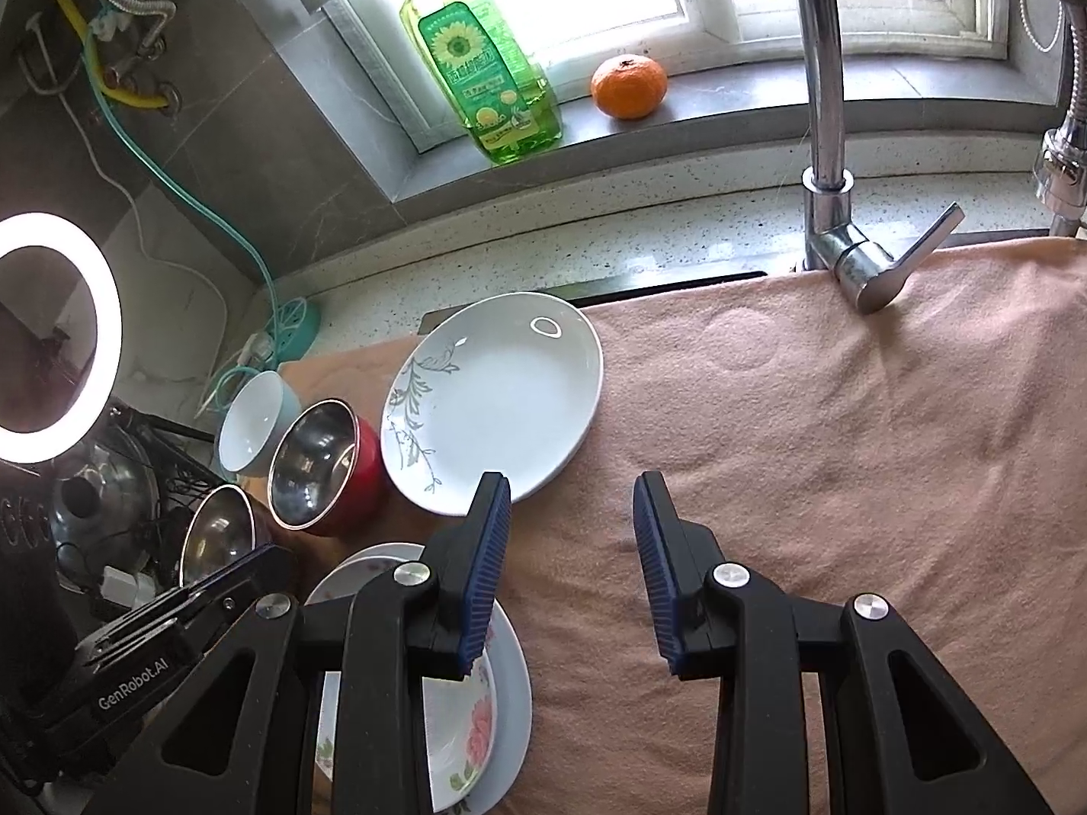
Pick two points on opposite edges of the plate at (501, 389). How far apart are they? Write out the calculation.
True size ≈ 17.9 cm
Edges: (394, 481), (592, 326)
Apparent size = √((592 − 394)² + (481 − 326)²) = 251 px
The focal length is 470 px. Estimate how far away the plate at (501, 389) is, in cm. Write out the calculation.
Distance from the camera = focal length × true size / apparent size = 470 × 17.9 / 251 = 33.5 cm
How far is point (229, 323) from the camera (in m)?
0.607
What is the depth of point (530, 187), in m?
0.476
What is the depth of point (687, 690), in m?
0.202
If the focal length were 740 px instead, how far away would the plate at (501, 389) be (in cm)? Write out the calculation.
Distance from the camera = focal length × true size / apparent size = 740 × 17.9 / 251 = 52.8 cm
